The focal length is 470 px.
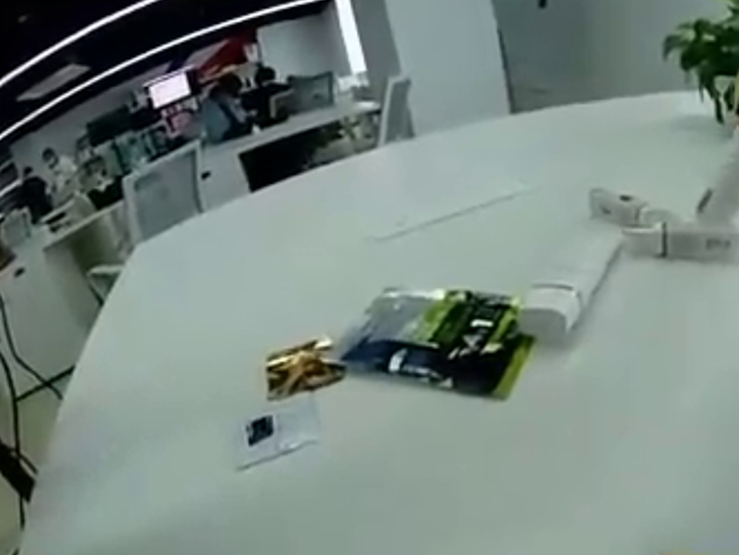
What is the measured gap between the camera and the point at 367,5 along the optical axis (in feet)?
9.43

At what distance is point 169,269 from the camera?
2.544 ft

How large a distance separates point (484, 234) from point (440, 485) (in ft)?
1.13

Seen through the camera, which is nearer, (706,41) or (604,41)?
(706,41)

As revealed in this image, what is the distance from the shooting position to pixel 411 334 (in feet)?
1.24

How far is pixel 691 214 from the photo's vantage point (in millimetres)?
452

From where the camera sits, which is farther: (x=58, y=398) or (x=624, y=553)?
(x=58, y=398)

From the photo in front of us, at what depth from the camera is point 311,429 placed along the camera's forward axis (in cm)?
31.7

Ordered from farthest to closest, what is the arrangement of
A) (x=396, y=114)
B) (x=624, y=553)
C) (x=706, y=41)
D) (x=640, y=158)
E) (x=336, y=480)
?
1. (x=396, y=114)
2. (x=706, y=41)
3. (x=640, y=158)
4. (x=336, y=480)
5. (x=624, y=553)

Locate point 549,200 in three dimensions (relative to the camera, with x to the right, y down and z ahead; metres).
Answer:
(0.230, -0.106, 0.578)

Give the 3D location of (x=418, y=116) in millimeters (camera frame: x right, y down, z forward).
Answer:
(293, -1072, 2975)

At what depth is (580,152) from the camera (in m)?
0.76

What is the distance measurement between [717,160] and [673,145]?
12.2 centimetres

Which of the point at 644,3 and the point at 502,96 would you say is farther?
the point at 502,96

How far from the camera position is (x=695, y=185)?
0.53m

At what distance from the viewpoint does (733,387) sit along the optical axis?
0.753 ft

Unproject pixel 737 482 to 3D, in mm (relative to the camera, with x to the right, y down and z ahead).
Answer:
(193, 103, 173)

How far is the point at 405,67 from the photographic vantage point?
2.83 m

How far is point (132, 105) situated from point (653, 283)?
19.398ft

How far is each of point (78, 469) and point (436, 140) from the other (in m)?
0.98

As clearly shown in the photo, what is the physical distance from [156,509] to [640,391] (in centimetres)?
34.5

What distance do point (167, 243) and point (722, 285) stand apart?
98.7 cm

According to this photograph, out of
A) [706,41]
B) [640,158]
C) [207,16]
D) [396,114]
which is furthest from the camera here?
[207,16]
